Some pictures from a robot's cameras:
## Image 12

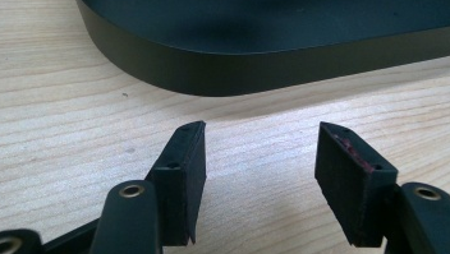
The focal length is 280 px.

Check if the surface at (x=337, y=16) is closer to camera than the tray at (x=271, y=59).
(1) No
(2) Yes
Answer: 1
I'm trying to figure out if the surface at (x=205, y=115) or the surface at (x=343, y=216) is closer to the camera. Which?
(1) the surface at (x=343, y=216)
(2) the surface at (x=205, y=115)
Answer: 1
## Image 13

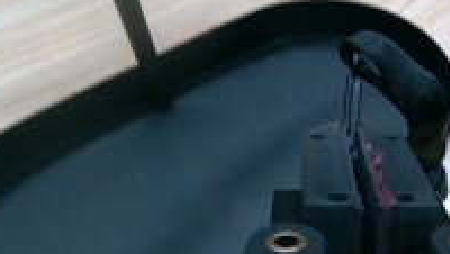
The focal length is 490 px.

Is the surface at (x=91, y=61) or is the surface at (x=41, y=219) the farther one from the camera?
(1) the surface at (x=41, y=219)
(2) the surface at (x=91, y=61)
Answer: 2
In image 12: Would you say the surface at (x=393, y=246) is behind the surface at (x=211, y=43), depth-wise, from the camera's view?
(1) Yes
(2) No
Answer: 2
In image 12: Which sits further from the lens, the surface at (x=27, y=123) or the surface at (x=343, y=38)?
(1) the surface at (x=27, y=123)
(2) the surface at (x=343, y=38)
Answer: 2
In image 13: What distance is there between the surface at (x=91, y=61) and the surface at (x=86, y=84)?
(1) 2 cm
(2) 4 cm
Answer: 1
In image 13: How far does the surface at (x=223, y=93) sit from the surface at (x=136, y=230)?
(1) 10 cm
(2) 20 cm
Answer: 1
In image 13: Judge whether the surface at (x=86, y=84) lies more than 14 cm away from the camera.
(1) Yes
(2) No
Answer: 1
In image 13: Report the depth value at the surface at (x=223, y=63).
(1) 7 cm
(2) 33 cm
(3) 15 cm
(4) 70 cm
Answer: 2
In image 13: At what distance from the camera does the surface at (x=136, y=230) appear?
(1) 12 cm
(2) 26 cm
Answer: 2
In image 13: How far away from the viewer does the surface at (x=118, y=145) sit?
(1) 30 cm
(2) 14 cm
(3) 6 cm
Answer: 1
